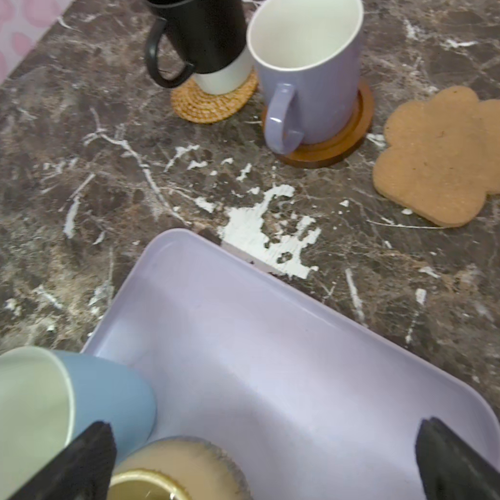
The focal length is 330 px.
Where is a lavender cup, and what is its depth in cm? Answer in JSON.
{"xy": [305, 26], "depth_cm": 27.9}
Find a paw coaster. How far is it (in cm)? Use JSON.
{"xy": [456, 156], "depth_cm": 27.3}
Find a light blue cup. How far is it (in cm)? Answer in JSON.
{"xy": [42, 393], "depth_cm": 22.0}
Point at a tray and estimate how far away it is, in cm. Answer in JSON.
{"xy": [270, 377], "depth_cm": 25.5}
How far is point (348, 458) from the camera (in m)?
0.225
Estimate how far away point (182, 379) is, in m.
0.272
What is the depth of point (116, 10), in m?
0.480
